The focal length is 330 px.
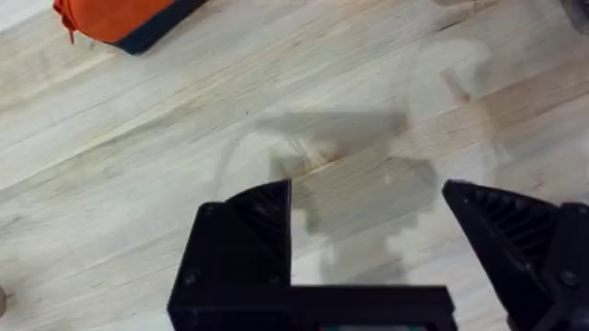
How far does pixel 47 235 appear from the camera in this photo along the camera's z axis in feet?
1.43

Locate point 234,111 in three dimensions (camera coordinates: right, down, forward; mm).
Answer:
(-71, -71, 413)

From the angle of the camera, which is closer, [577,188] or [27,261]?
[577,188]

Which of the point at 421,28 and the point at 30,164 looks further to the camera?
the point at 30,164

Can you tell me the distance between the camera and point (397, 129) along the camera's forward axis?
0.40 meters

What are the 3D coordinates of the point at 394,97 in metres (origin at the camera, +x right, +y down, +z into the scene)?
(0.121, -0.085, 0.397)

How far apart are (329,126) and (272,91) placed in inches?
3.17

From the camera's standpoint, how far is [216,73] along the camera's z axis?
1.356ft

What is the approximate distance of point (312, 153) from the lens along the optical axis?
0.41 m

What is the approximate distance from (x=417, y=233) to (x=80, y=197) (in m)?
0.42

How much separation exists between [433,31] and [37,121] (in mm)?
507

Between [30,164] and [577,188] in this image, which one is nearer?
[577,188]

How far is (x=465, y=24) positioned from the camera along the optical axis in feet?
1.27

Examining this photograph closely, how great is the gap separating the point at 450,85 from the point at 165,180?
0.36m

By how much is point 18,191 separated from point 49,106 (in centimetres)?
11.9

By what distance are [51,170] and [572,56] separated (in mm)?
644

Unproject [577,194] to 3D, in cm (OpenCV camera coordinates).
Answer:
(32.8, 2.9, 38.5)

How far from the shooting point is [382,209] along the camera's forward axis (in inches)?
15.80

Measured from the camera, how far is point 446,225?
396mm

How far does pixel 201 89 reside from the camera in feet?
1.36

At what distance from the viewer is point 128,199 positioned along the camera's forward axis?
0.43m
